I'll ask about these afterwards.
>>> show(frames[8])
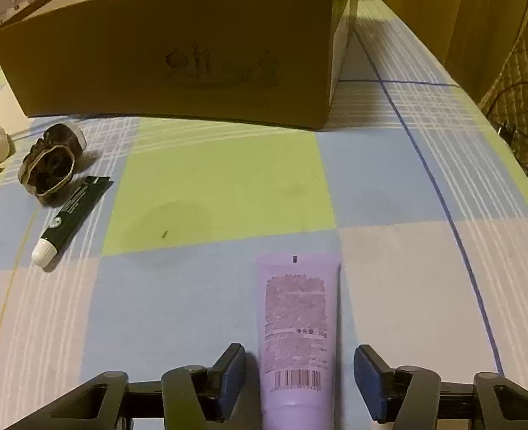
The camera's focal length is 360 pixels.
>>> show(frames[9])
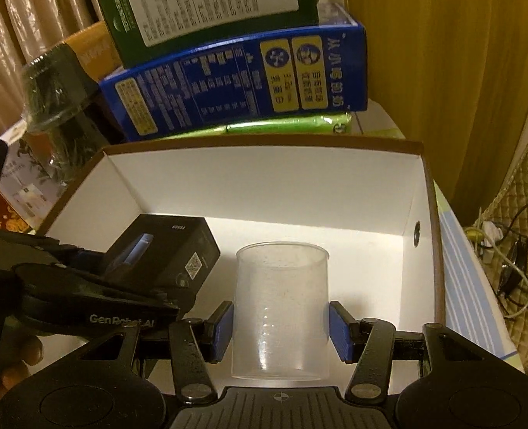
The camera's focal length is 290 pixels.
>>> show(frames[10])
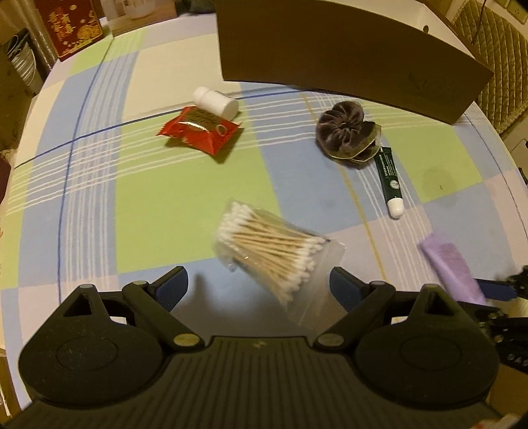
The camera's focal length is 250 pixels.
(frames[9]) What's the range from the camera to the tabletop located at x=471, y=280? about 0.225 m
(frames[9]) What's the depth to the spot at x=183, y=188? about 0.317 m
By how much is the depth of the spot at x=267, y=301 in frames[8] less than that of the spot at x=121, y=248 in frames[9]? 0.059 m
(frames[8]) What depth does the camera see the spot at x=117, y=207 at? about 0.238 m
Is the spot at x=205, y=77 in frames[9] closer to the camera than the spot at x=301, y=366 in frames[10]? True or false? false
